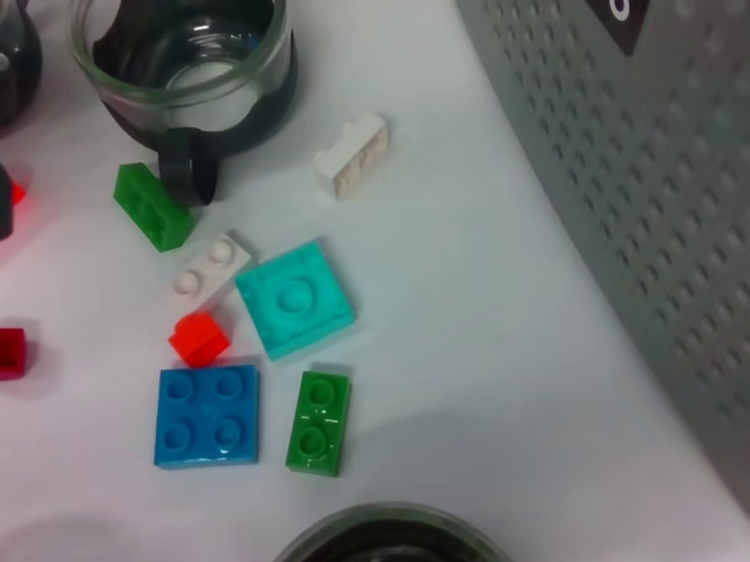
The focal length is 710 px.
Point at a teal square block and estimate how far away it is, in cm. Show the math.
Location: (298, 305)
Opposite edges: (253, 320), (337, 280)
Size in pixels = √((337 − 253)² + (320 − 280)²) = 93 px
Actual size ≈ 3.1 cm
Depth = focal length × actual size ÷ size in pixels = 710 × 3.1 ÷ 93 = 23.7 cm
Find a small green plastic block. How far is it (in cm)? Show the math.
Location: (165, 221)
Opposite edges: (118, 173), (184, 241)
Size in pixels = √((184 − 118)² + (241 − 173)²) = 95 px
Actual size ≈ 3.4 cm
Depth = focal length × actual size ÷ size in pixels = 710 × 3.4 ÷ 95 = 25.4 cm
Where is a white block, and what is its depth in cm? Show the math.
Location: (360, 145)
Opposite edges: (321, 185), (383, 119)
Size in pixels = √((383 − 321)² + (185 − 119)²) = 91 px
Actual size ≈ 3.4 cm
Depth = focal length × actual size ÷ size in pixels = 710 × 3.4 ÷ 91 = 26.5 cm
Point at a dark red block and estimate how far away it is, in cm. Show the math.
Location: (12, 336)
Opposite edges: (13, 328), (13, 378)
Size in pixels = 378 − 328 = 50 px
Actual size ≈ 1.7 cm
Depth = focal length × actual size ÷ size in pixels = 710 × 1.7 ÷ 50 = 24.1 cm
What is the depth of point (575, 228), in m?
0.235
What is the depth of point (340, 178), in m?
0.262
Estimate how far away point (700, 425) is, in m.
0.211
